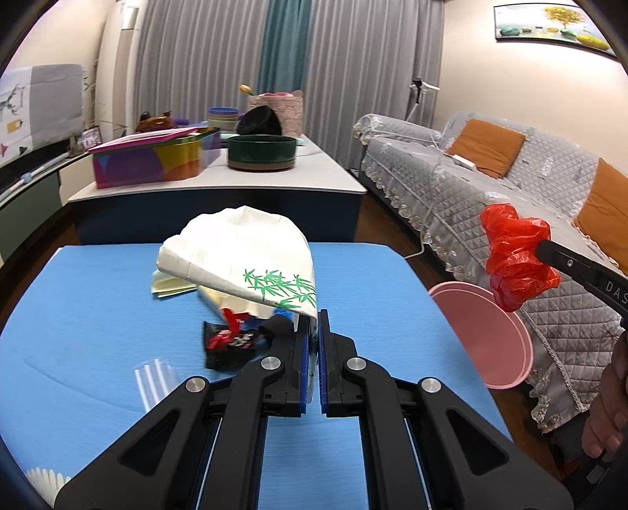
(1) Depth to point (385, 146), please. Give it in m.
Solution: 1.348 m
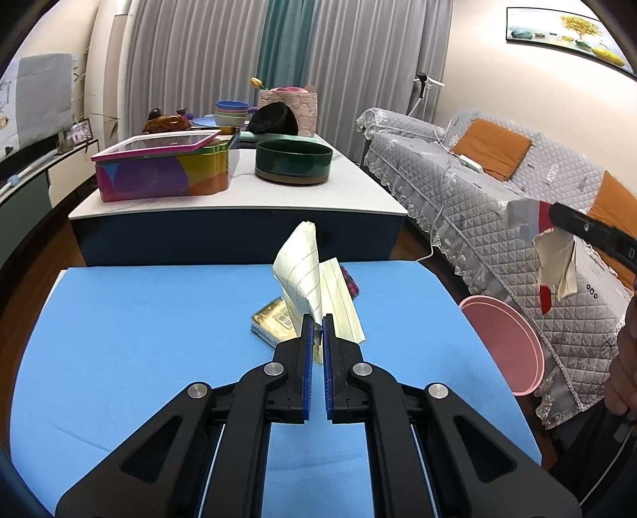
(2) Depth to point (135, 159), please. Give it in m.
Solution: 0.263 m
